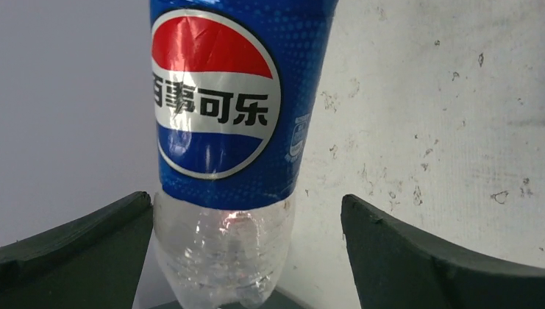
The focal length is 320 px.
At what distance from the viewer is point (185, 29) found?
97mm

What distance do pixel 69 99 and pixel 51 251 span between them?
60.0 cm

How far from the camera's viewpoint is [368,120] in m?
0.398

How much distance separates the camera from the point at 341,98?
0.429 m

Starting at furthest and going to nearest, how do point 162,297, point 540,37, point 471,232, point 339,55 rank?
point 162,297 → point 339,55 → point 471,232 → point 540,37

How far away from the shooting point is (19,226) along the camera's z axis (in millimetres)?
519

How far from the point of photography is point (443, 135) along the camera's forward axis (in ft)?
1.061

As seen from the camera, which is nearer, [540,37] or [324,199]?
[540,37]

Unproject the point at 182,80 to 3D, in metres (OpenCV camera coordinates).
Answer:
(-0.029, -0.024, 0.103)

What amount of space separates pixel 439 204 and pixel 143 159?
536 mm

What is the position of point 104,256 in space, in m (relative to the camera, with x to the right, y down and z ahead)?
(-0.054, 0.033, 0.099)

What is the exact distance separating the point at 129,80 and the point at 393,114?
0.508 m

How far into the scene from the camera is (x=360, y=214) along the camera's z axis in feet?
0.400

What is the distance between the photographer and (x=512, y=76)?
0.271 metres

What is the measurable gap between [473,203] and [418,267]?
0.277 meters

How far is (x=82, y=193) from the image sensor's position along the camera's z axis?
57.7 centimetres

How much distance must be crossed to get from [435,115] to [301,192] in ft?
0.835

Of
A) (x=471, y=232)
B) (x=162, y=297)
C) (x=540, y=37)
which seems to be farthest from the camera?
(x=162, y=297)

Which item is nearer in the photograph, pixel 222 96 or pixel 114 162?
pixel 222 96

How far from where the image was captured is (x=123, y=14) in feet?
2.042

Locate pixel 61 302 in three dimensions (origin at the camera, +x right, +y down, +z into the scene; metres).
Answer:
(-0.054, 0.038, 0.077)

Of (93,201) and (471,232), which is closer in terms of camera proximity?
(471,232)
